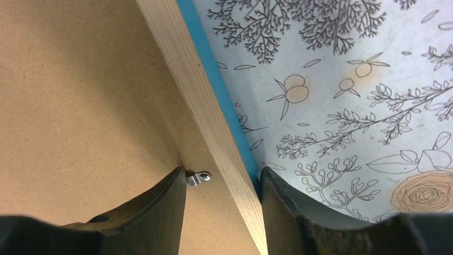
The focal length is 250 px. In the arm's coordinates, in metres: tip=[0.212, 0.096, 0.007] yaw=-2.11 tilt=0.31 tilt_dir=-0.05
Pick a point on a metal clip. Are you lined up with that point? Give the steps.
Metal clip: pixel (195, 177)
Where the gripper would land: (222, 172)
Gap right in the picture: about -0.017 m
Gap up in the picture: about -0.003 m
Picture right, in the arm's axes = (cos(yaw), sin(yaw)) = (cos(-2.11), sin(-2.11)) = (-0.513, -0.858)
Picture up, in the arm's axes = (-sin(yaw), cos(yaw)) = (0.858, -0.513)
Move = gap right * picture right + gap up * picture up = -0.017 * (-0.513, -0.858) + (-0.003) * (0.858, -0.513) = (0.006, 0.016) m
Target = tip + move = (0.212, 0.096) + (0.006, 0.016) = (0.218, 0.112) m
Distance to move = sqrt(0.006^2 + 0.016^2) = 0.017 m
Lined up (within 0.02 m)? 0.017 < 0.02, so yes
